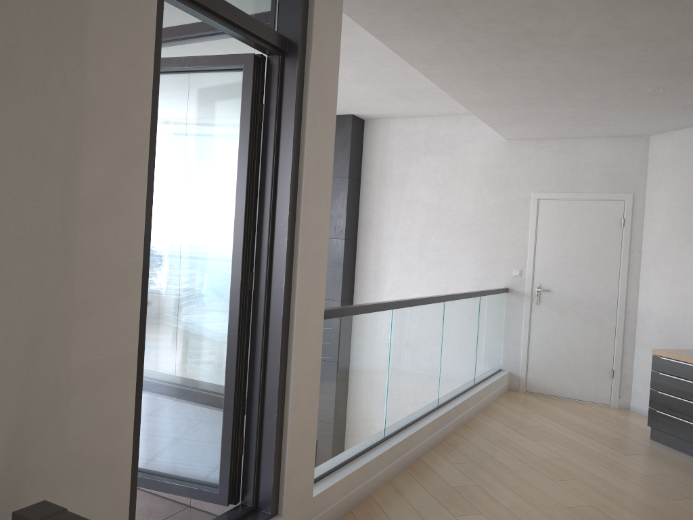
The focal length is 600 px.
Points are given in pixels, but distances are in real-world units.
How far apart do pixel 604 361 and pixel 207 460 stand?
4.61 metres

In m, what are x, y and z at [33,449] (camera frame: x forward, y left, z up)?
(1.24, 0.65, -0.39)

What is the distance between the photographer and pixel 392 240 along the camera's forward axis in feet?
23.5

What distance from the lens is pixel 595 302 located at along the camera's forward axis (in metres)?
6.08

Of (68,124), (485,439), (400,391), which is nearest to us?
(68,124)

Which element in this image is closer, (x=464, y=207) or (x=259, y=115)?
(x=259, y=115)

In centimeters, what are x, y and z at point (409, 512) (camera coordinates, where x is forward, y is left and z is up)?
(327, -35, -138)

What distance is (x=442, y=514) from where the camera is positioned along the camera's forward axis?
328 centimetres

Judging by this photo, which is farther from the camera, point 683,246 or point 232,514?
point 683,246

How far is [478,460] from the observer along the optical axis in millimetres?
4175

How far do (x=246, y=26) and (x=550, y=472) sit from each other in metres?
3.37

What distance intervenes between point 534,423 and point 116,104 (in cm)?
457

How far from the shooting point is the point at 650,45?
348 centimetres

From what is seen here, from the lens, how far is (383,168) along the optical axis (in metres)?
7.22

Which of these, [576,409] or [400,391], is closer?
[400,391]

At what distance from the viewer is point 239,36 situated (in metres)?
2.46

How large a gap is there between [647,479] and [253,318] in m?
3.02

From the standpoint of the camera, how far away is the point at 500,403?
584cm

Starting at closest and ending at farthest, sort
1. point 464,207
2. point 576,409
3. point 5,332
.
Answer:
point 5,332 → point 576,409 → point 464,207

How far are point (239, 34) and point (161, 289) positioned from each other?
1210 mm

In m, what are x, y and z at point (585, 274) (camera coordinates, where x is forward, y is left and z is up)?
(6.13, -2.44, -0.15)

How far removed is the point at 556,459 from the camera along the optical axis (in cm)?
431

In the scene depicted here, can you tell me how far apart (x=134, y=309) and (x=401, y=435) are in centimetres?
258
